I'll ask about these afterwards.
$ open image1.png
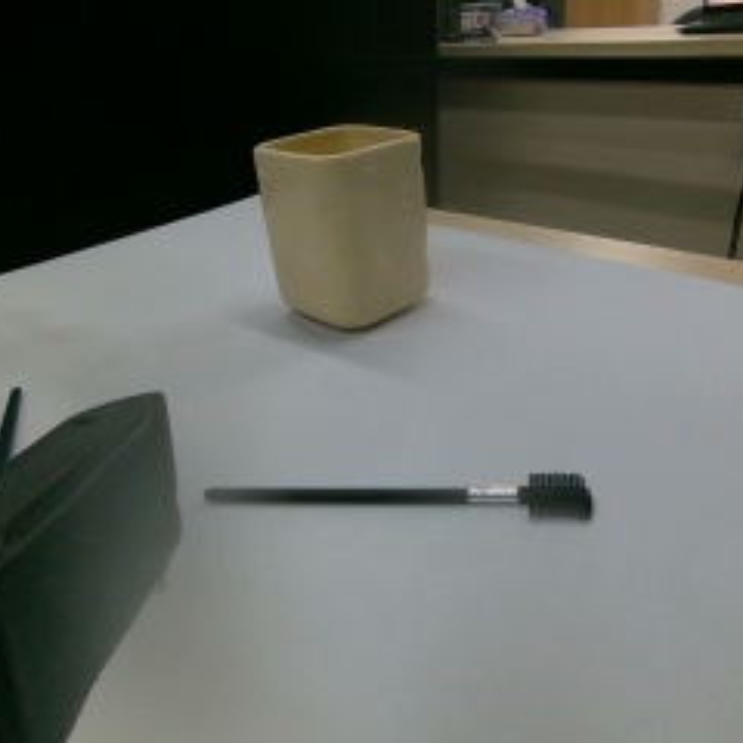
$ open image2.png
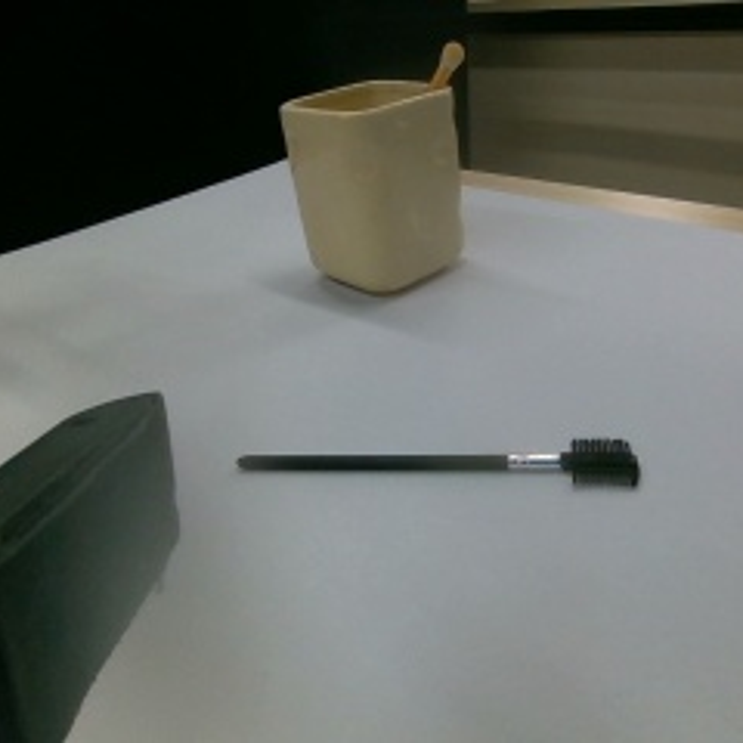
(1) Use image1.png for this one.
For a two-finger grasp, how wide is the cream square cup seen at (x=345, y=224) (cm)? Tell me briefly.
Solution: 9.9 cm
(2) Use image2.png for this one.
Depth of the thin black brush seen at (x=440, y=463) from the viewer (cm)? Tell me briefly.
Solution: Looks like 27.3 cm.
